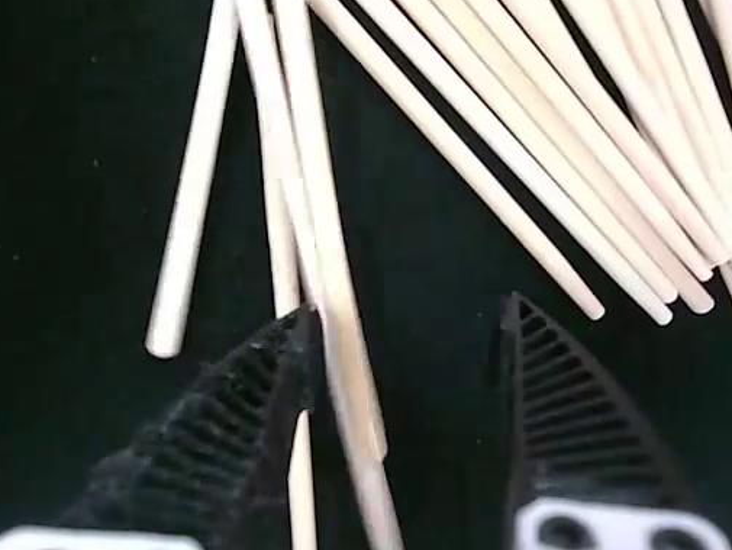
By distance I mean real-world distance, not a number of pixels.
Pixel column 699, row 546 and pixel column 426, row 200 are 3.8 inches apart.
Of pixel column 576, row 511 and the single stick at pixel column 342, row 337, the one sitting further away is the single stick at pixel column 342, row 337.
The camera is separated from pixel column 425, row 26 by 5.7 inches.
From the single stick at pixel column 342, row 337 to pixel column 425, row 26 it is 2.8 inches.
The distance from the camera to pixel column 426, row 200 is 6.1 inches.
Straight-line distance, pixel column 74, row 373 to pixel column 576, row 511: 4.3 inches.
